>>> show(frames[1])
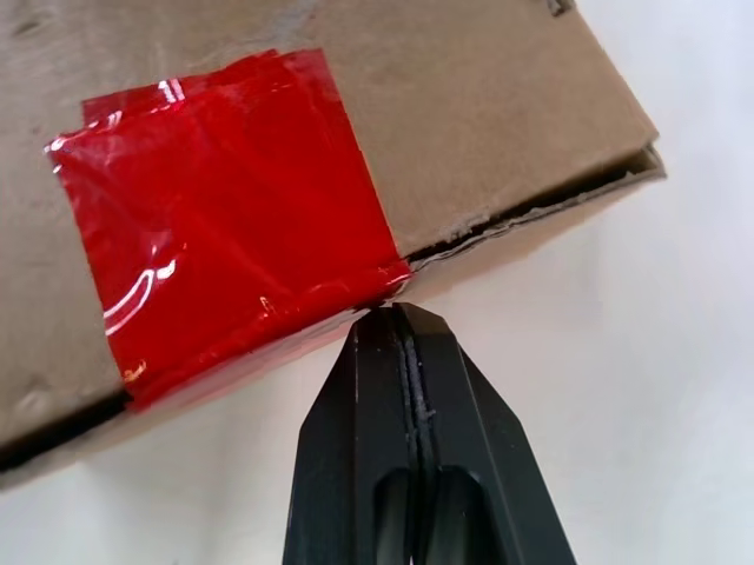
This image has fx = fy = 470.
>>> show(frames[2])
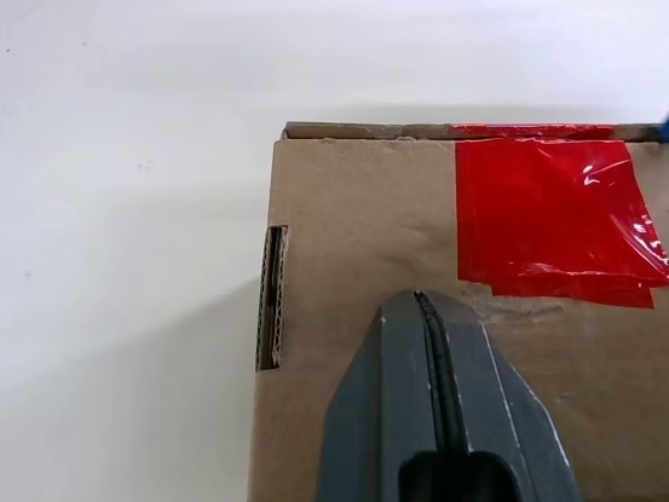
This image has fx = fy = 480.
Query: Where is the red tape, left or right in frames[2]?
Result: right
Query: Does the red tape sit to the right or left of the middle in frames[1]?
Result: left
